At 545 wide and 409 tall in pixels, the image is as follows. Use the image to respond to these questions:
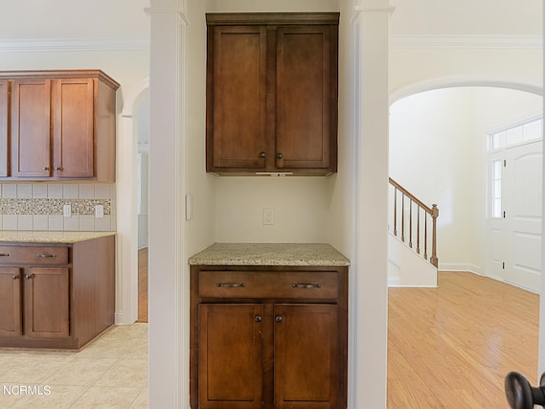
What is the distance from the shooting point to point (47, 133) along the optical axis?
9.57ft

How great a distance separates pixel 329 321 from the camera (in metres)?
1.77

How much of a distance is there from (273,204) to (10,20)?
2914mm

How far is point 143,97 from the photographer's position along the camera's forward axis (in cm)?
326

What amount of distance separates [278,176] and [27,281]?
228 centimetres

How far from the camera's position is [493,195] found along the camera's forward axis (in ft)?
18.4

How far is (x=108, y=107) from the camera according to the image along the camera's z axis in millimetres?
3116

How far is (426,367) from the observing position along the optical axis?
254 centimetres

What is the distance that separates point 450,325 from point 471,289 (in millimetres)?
1759

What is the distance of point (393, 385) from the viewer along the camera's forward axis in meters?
2.30

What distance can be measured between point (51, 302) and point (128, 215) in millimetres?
986

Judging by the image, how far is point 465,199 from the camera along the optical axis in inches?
236

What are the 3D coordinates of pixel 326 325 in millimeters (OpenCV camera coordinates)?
(296, 667, 1767)

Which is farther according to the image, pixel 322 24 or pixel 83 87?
pixel 83 87

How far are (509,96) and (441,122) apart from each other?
3.53ft

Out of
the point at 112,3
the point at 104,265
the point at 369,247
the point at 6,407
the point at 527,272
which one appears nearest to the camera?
the point at 369,247

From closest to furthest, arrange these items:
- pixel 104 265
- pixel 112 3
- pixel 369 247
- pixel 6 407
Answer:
pixel 369 247, pixel 6 407, pixel 112 3, pixel 104 265

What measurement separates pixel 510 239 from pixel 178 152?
558 cm

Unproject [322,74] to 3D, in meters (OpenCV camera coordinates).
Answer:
(0.32, -0.83, 2.05)

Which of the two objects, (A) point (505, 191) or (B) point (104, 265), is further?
(A) point (505, 191)

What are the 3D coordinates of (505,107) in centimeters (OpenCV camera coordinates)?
(381, -158, 524)

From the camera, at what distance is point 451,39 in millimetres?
3129

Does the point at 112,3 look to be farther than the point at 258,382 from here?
Yes
